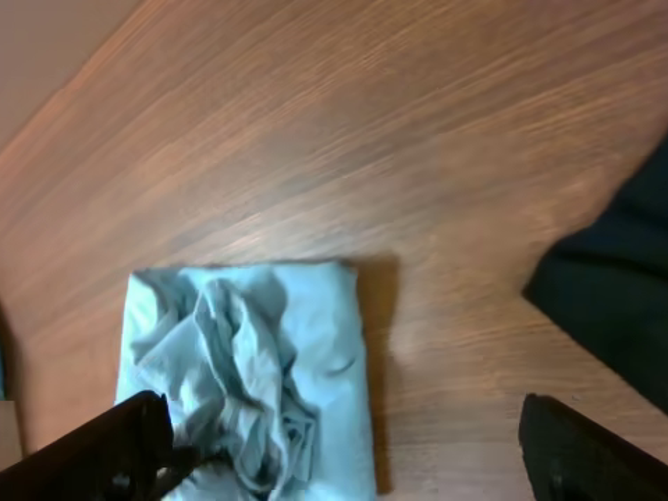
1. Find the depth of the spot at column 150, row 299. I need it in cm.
34.6 cm or so.
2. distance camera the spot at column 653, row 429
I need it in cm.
Estimated at 20.4 cm.
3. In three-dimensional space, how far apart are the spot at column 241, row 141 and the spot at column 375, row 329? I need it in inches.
The distance is about 6.9 in.
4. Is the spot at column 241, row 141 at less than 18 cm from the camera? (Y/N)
N
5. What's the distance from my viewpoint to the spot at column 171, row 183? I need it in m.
0.393 m from the camera.
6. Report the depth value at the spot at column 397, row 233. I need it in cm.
Around 27.5 cm.
